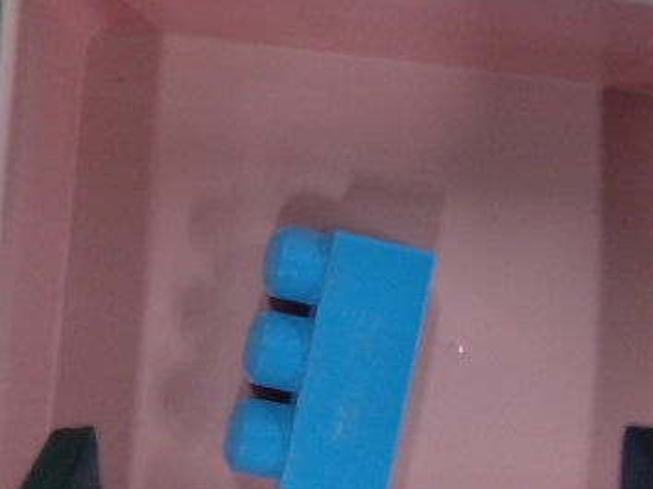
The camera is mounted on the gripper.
- If a grasp were aimed at the exact centre of this view, on which side of the gripper would the box at [641, 176] be, right or left?
- right
- A hand reaching in from which edge of the photo is more likely to knock the box at [641, 176], left or right?
- right
